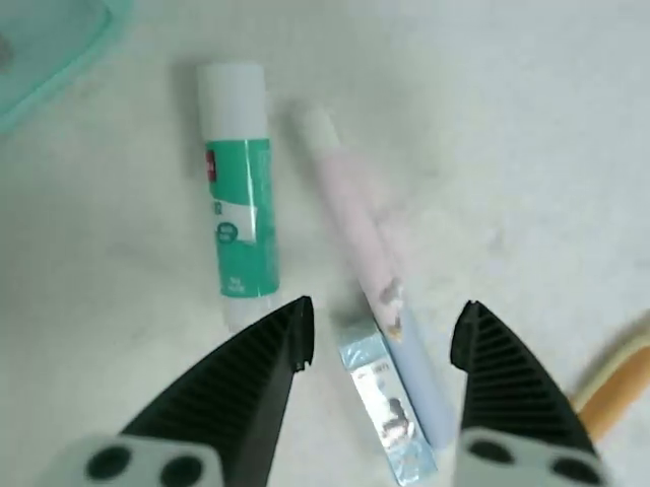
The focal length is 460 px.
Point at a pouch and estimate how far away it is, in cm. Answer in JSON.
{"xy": [46, 46], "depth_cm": 14.5}
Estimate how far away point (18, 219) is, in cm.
15.8
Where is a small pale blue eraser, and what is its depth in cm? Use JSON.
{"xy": [388, 410], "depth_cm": 17.2}
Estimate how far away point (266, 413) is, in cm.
10.1
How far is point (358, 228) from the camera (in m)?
0.161
